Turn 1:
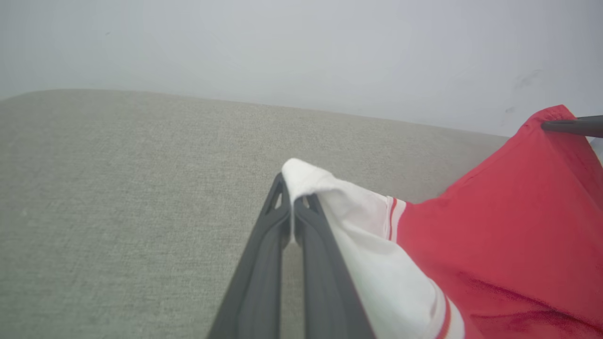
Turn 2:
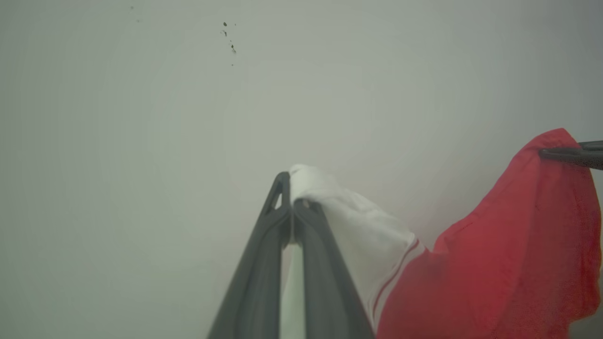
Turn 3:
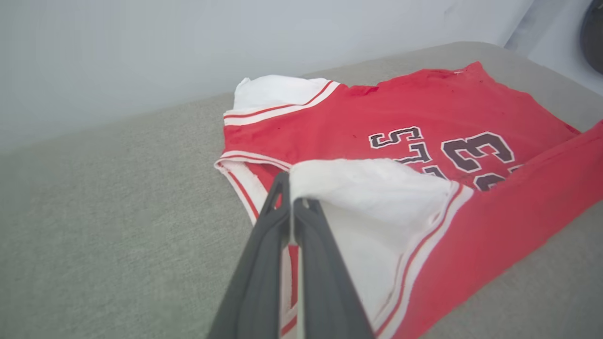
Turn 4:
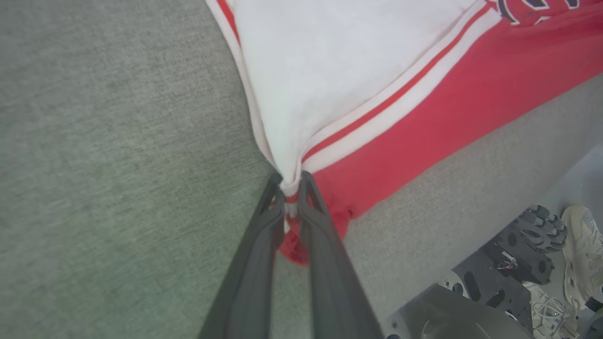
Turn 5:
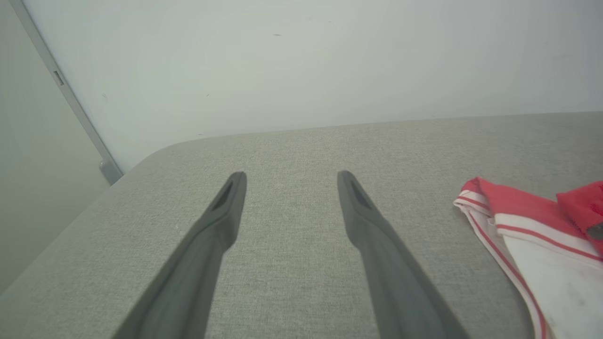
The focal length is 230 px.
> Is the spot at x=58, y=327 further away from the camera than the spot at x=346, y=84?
No
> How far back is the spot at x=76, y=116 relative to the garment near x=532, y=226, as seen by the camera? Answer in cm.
48.1
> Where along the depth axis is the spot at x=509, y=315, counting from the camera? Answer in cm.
15.2
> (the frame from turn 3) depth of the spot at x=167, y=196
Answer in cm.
21.2
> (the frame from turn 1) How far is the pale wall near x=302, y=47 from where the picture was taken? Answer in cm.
50.3
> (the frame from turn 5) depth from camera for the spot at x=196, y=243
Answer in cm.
7.1
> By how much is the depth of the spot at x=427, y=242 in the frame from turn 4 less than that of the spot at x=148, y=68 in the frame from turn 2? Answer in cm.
19.5
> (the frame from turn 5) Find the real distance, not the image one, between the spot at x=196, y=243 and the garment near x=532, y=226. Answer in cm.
23.8
